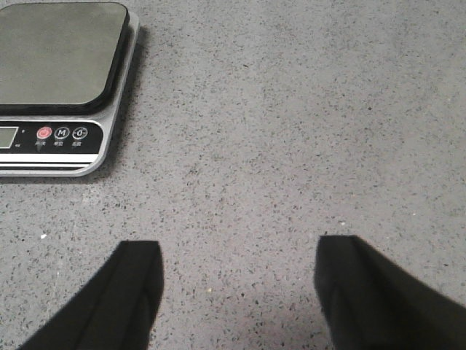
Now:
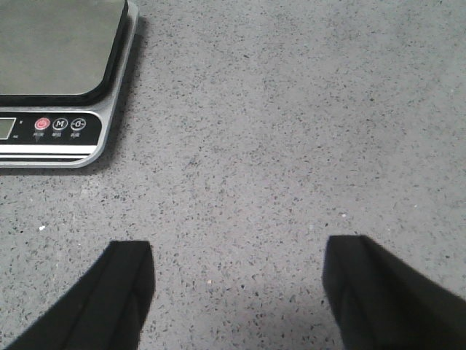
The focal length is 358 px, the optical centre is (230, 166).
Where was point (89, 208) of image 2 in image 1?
[91, 216]
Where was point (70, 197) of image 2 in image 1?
[72, 206]
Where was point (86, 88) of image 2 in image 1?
[87, 97]
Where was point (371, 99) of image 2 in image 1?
[369, 108]
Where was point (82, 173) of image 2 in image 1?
[83, 181]
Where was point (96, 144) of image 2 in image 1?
[97, 152]
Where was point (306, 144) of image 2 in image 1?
[306, 153]
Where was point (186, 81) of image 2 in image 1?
[187, 90]
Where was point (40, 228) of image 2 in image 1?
[41, 236]
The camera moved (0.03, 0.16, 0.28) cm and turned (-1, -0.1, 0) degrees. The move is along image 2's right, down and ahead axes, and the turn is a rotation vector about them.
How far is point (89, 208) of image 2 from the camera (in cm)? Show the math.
In image 1: (91, 216)
Lens distortion: small
Corrected for the turn = (91, 216) rotated by (1, 0.1, 0) degrees = (92, 210)
Parallax in x = 92 - 89 = 3 px, too small to triangulate
Depth ≈ 27.3 cm
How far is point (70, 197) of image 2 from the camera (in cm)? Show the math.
In image 1: (72, 206)
Lens distortion: small
Corrected for the turn = (72, 206) rotated by (1, 0.1, 0) degrees = (73, 200)
Parallax in x = 73 - 70 = 3 px, too small to triangulate
Depth ≈ 27.8 cm
